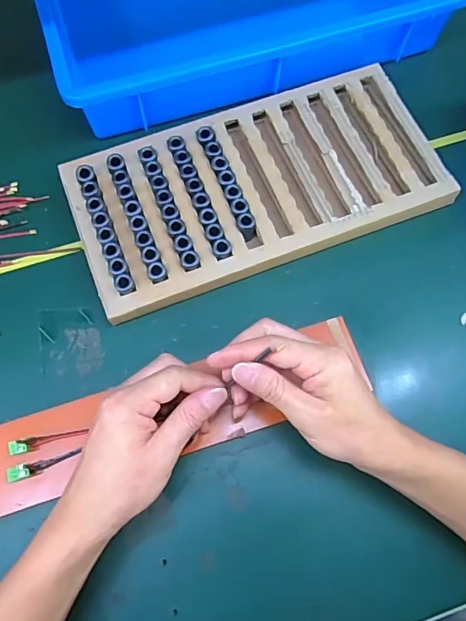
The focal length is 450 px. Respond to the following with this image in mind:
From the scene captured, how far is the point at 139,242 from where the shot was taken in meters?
0.41

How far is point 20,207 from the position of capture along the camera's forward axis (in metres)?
0.45

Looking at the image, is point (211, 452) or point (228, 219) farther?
point (228, 219)

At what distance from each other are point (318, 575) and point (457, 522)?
0.389 ft

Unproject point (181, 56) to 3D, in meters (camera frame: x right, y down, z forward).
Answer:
(-0.059, -0.293, 0.519)

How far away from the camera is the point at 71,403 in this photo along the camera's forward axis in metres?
0.39

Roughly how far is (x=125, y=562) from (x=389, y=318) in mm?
306

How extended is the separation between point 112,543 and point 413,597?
0.792ft

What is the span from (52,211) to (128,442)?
266 mm

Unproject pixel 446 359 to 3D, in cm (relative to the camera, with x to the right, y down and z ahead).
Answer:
(19.5, 4.4, 41.6)

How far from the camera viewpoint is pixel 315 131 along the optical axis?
46.0 centimetres

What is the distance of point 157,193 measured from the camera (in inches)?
17.00

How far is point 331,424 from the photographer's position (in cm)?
31.6

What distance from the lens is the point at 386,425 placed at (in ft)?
1.06

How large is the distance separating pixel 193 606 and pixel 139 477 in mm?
129

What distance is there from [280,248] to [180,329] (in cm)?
11.8

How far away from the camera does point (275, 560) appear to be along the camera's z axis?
368 millimetres

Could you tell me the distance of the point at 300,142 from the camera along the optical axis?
0.48 meters

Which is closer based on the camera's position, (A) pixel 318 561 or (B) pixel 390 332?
(A) pixel 318 561

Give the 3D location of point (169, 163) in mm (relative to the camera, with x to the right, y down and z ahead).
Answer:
(-63, -145, 442)

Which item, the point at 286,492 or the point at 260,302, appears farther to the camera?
the point at 260,302
